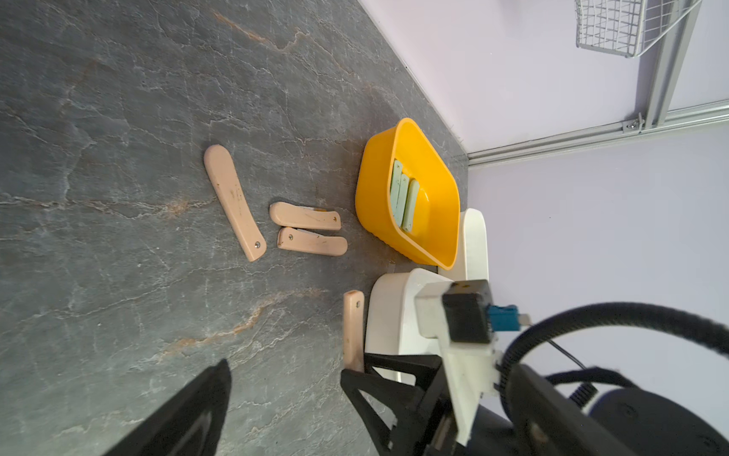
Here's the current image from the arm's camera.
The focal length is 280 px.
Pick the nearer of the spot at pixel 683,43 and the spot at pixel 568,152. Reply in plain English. The spot at pixel 683,43 is nearer.
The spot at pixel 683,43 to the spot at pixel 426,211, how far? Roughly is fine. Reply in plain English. Roughly 47 centimeters.
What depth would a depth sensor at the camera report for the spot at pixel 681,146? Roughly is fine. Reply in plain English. Looks like 63 centimeters.
